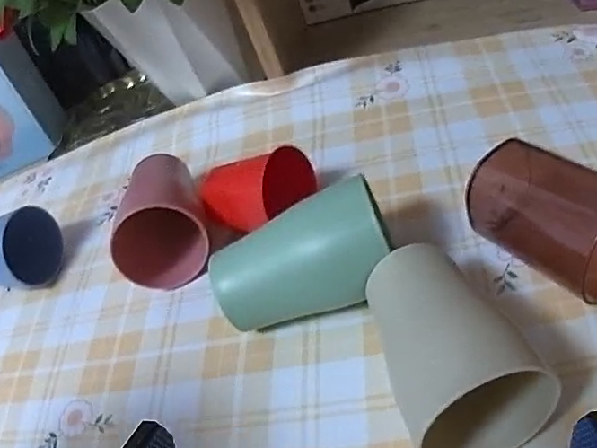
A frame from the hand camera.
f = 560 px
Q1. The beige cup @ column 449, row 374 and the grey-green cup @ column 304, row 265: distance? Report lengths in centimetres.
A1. 11.9 cm

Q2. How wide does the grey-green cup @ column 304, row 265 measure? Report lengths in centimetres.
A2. 6.2 cm

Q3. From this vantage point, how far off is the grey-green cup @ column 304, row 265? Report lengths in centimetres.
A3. 31.0 cm

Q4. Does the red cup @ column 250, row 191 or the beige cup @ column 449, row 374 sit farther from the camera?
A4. the red cup

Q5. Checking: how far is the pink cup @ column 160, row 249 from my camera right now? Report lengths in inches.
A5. 16.1 in

